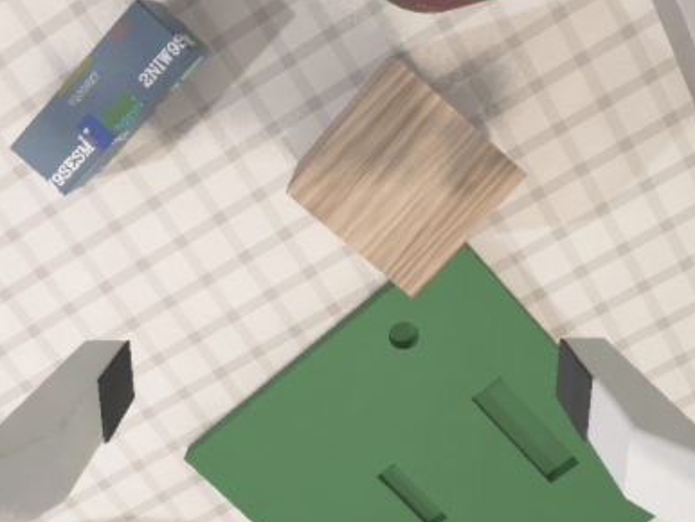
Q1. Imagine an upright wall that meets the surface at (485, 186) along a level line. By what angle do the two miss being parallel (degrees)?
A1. 90 deg

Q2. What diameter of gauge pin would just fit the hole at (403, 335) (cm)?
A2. 1.2cm

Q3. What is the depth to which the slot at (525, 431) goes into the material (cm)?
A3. 0.6cm

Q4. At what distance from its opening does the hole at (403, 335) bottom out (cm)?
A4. 0.7cm

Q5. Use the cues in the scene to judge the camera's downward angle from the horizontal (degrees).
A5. 71 deg

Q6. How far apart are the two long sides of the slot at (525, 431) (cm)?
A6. 1.6cm

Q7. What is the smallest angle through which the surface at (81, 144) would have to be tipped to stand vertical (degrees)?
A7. 90 deg

